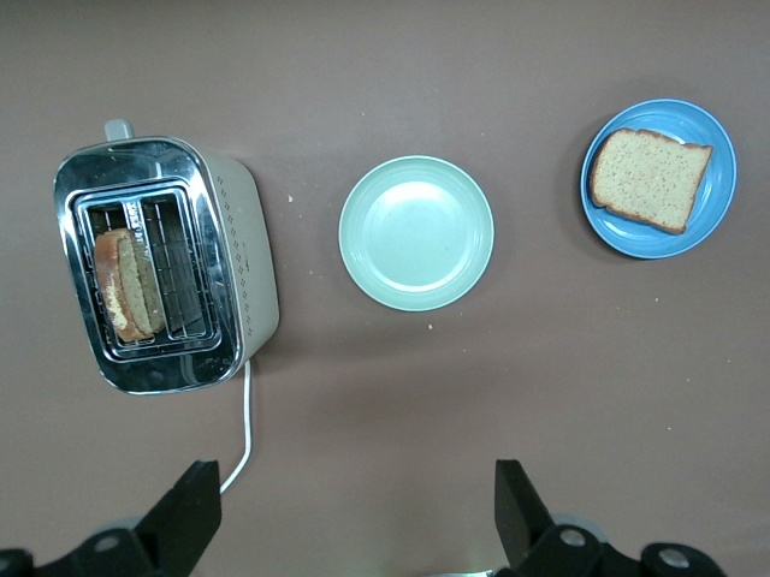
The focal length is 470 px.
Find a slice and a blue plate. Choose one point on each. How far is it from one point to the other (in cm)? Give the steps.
Slice: pixel (645, 174), depth ≈ 58.6 cm
Blue plate: pixel (682, 120), depth ≈ 59.0 cm
Offset in the image plane ≈ 8.7 cm
Depth offset = 59.0 − 58.6 = 0.4 cm
Total distance = √(offset in the image plane² + depth offset²) = √(8.7² + 0.4²) = 8.7 cm
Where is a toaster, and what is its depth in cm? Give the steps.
Location: (185, 198)
Opposite edges: (142, 137), (198, 387)
Apparent span = √((198 − 142)² + (387 − 137)²) = 256 px
Physical span ≈ 24.5 cm
Distance = focal length × physical span ÷ apparent span = 470 × 24.5 ÷ 256 = 45.0 cm
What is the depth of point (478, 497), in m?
0.688
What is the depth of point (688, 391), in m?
0.659
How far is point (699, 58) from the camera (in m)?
0.586
